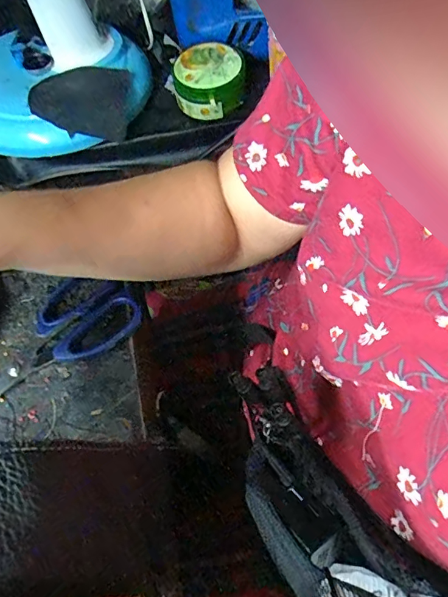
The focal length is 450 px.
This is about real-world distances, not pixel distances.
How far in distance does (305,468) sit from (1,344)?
0.275 metres

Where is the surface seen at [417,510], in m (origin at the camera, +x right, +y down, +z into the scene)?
(0.106, 0.116, 0.248)

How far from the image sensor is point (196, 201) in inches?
13.50

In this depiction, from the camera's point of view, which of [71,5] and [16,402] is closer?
[16,402]

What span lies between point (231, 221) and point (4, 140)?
43.6 cm

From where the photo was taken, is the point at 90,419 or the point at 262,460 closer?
the point at 90,419

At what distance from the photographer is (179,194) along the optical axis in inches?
13.18

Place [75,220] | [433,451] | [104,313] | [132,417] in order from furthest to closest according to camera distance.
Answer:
[104,313]
[132,417]
[75,220]
[433,451]

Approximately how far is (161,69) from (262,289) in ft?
1.411

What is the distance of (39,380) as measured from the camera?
1.203 ft

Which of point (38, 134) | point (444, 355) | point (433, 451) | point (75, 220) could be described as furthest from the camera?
point (38, 134)

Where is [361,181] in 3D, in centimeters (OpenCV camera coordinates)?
(7.6, -6.4, 24.9)

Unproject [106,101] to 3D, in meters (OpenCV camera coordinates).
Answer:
(-0.172, -0.287, 0.662)

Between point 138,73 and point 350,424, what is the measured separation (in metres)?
0.597

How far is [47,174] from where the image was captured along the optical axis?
0.673 metres

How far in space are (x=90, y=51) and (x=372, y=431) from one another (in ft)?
2.349

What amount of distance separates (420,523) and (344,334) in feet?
0.370

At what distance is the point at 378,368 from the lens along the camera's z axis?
24.7 centimetres

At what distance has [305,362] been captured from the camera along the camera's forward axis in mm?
354

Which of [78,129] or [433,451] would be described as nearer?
[433,451]

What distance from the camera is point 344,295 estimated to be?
28.1cm

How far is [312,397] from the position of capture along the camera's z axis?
0.350 meters

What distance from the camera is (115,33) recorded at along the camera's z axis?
670 mm
